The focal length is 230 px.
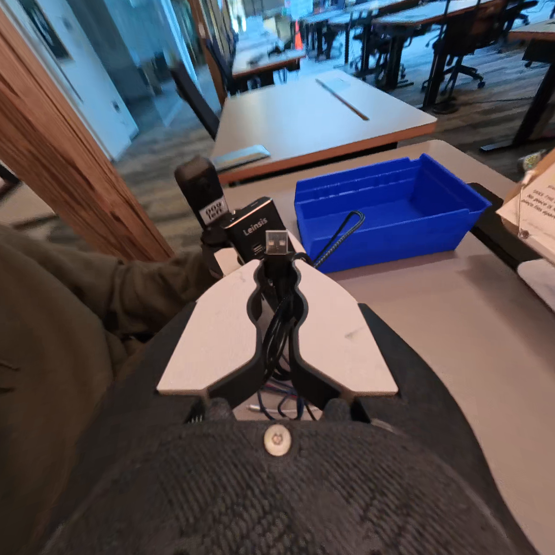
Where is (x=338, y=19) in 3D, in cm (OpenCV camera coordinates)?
(103.7, -439.6, 396.8)

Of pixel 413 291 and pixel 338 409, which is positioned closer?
pixel 338 409

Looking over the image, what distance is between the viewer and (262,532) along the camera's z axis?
0.127 ft

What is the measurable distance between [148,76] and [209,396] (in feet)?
20.900

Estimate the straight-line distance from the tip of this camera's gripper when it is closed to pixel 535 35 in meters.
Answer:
2.323

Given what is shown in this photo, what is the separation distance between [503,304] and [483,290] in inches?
1.26

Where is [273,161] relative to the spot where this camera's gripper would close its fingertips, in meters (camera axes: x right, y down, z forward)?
(-0.015, -0.373, 0.618)

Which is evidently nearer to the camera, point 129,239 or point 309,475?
point 309,475

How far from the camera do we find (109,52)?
4000mm

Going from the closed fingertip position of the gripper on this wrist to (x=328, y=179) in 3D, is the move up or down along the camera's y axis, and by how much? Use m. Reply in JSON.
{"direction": "up", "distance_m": 0.213}

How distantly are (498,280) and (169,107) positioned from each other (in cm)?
641.5

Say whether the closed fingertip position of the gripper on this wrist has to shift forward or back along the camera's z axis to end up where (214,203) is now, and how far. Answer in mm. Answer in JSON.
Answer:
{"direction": "forward", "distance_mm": 155}

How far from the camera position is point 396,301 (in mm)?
397

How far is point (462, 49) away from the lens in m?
2.489

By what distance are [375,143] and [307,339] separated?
0.859 meters

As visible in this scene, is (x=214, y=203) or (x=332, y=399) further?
(x=214, y=203)

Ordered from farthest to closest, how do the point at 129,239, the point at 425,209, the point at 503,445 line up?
the point at 129,239 → the point at 425,209 → the point at 503,445

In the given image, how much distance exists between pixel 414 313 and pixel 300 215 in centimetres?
29.9

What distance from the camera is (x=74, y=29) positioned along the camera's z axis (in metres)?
3.522

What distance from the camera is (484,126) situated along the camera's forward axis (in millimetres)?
2196

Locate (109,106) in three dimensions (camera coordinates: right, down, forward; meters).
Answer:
(-2.856, -2.910, 3.970)

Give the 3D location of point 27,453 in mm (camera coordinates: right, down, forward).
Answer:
(-275, 193, 256)

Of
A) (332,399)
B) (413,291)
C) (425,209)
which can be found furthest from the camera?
(425,209)

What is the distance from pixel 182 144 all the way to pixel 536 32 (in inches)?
152.82

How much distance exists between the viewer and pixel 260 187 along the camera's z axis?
75.3 cm

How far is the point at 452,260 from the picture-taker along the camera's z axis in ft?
1.412

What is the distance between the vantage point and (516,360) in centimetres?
30.7
